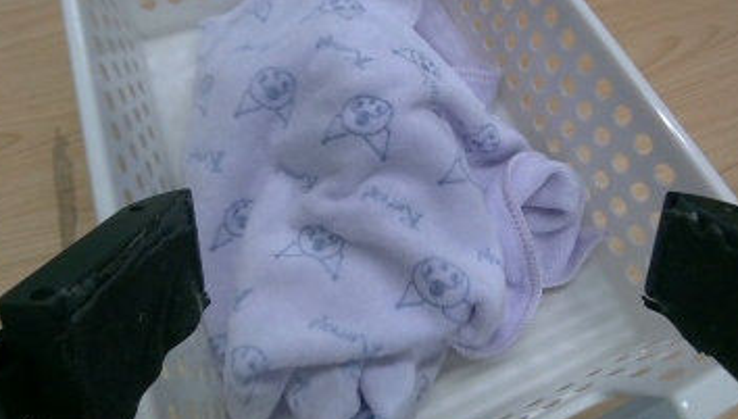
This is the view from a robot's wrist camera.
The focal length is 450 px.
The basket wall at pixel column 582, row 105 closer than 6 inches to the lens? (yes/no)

No

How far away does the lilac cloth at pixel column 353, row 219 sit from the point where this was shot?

7.0 inches

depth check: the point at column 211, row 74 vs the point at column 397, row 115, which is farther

The point at column 211, row 74

